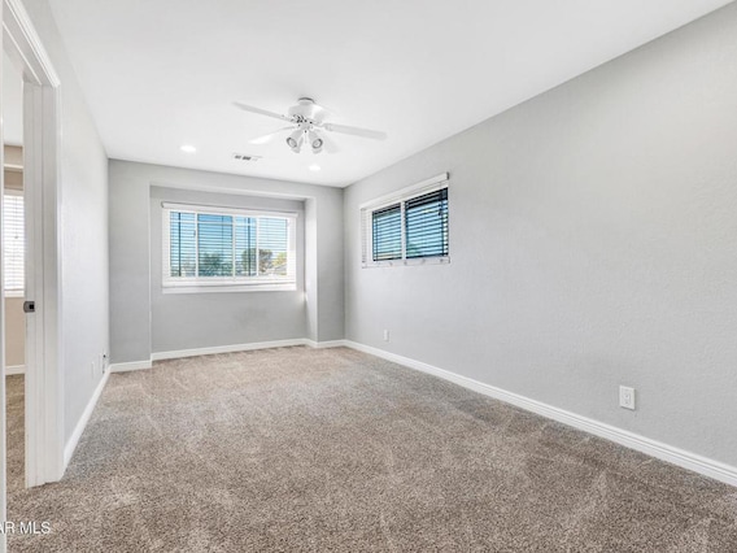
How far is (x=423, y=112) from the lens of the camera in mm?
3341

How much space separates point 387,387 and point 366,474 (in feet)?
5.38

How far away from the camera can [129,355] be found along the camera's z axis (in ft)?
15.0

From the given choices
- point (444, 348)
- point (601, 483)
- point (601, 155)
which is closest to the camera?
point (601, 483)

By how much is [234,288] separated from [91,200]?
2.55 meters

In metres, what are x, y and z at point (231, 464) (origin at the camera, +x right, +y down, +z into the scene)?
(-0.78, 1.07, 2.26)

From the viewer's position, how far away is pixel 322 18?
7.04ft

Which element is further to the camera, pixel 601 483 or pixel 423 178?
pixel 423 178

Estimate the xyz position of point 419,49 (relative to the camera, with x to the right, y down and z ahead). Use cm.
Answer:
(32, -140, 243)

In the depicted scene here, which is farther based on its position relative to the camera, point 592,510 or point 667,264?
point 667,264

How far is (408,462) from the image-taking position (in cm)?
224

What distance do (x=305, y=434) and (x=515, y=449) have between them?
135 cm

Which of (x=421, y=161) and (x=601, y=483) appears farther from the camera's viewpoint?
(x=421, y=161)

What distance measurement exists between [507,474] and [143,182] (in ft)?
15.8

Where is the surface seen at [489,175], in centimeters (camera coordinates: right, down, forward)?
(107, -89, 345)

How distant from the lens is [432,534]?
63.8 inches

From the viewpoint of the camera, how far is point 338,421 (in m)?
2.89

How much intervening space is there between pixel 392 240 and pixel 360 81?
7.72 feet

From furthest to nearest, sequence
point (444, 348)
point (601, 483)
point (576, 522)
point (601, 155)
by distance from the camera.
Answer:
point (444, 348) → point (601, 155) → point (601, 483) → point (576, 522)

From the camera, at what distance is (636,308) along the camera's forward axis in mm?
2388

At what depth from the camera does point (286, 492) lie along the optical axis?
1.95 meters

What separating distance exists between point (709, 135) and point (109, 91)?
3.89 meters

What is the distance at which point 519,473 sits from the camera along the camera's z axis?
211 cm
